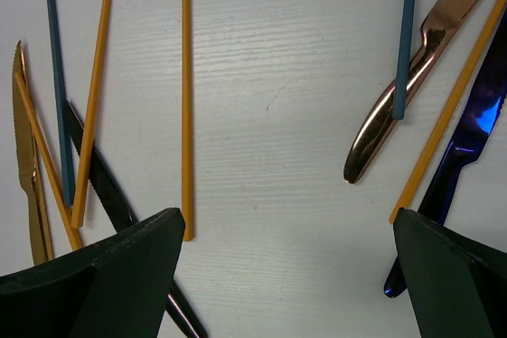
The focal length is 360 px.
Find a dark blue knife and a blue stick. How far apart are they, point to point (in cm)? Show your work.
Dark blue knife: at (494, 78), depth: about 20.2 cm
Blue stick: at (402, 75), depth: about 20.6 cm
Difference across the image: about 5.2 cm
Depth difference = 20.6 - 20.2 = 0.4 cm
Total distance = sqrt(difference across the image^2 + depth difference^2) = sqrt(5.2^2 + 0.4^2) = 5.2 cm
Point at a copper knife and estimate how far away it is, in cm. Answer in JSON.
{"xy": [27, 154], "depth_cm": 29.1}
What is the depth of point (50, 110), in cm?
28.4
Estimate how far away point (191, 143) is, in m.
0.255
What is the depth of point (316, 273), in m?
0.241
